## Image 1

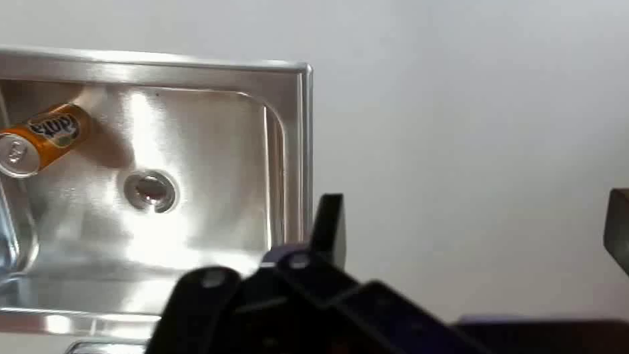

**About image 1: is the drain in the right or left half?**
Left.

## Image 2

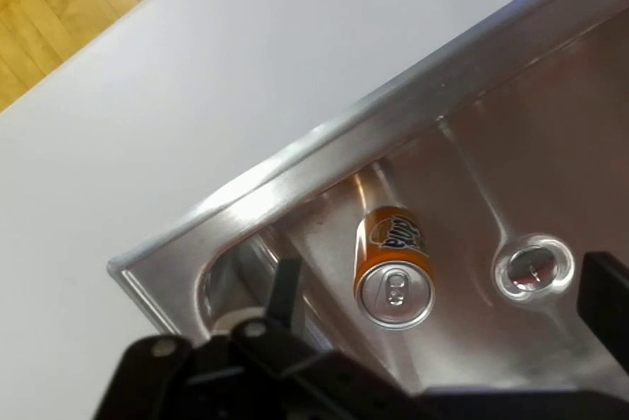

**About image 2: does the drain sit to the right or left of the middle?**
Right.

